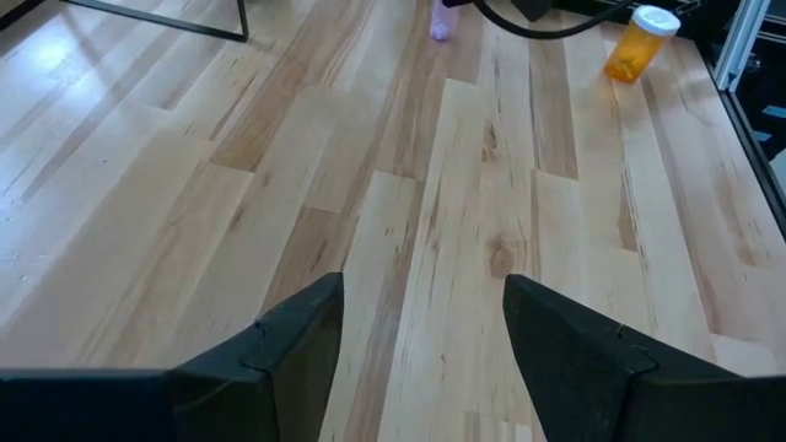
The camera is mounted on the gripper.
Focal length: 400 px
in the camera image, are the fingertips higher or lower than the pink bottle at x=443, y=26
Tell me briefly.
The fingertips are lower in the camera image.
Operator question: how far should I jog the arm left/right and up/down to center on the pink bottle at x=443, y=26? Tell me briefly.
Roughly 4.1 centimeters right and 11.2 centimeters up.
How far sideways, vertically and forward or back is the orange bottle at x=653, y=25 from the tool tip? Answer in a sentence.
Go 25.2 centimeters right, 11.0 centimeters up and 35.0 centimeters forward.
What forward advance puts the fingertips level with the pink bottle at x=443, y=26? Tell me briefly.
38.8 centimeters more.
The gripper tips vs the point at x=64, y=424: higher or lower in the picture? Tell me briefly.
In the picture, the gripper tips appear higher than the point at x=64, y=424.
